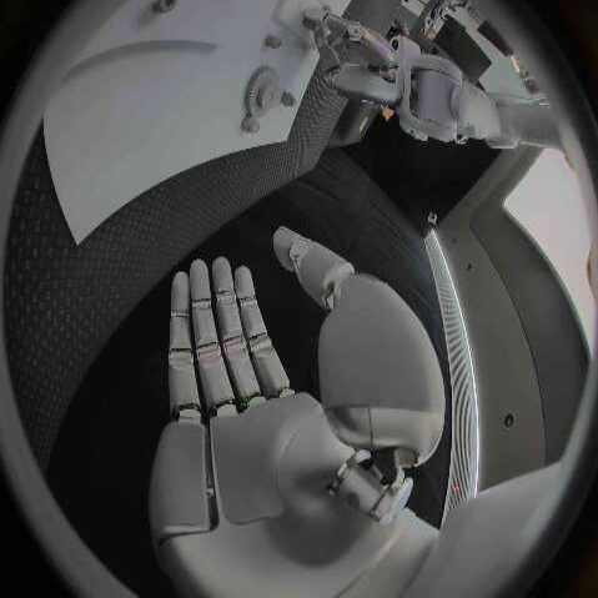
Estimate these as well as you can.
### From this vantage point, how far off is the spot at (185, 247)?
21.8 cm.

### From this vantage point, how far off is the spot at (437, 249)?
239.2 cm.

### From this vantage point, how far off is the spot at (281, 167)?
36.2 cm.

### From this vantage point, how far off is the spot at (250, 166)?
25.4 cm.

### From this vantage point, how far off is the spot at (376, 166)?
195.6 cm.

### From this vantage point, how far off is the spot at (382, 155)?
187.0 cm.

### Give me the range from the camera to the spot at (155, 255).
16.6 cm.

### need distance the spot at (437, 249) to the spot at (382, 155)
166.7 cm.

